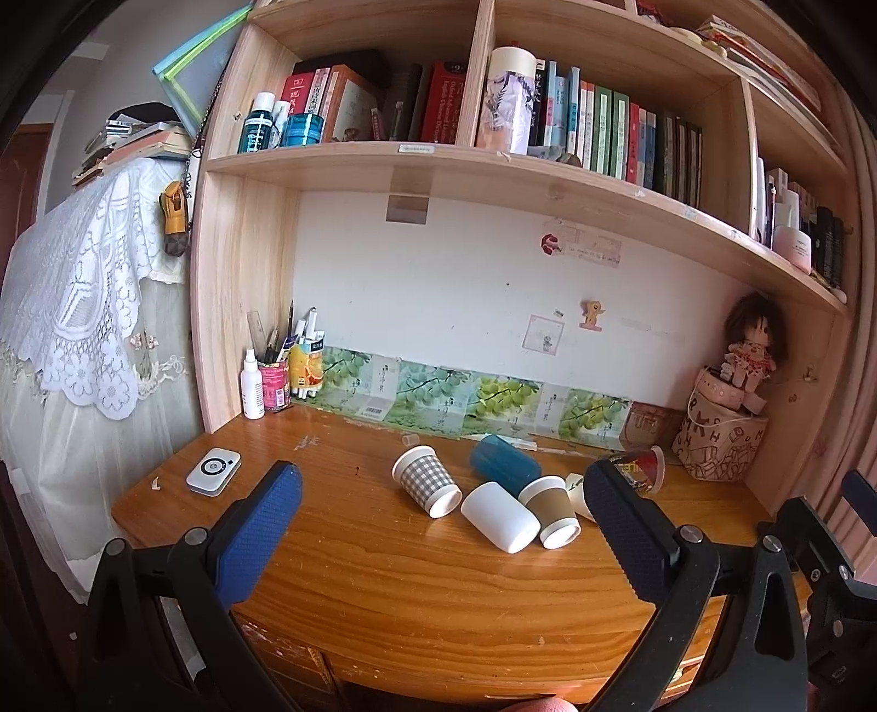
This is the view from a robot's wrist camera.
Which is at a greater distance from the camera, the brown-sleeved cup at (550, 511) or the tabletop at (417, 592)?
brown-sleeved cup
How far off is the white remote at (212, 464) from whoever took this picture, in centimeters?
39.9
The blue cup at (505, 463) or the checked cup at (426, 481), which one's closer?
checked cup
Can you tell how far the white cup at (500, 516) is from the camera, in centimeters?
37.5
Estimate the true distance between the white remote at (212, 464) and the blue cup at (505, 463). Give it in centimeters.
44.2
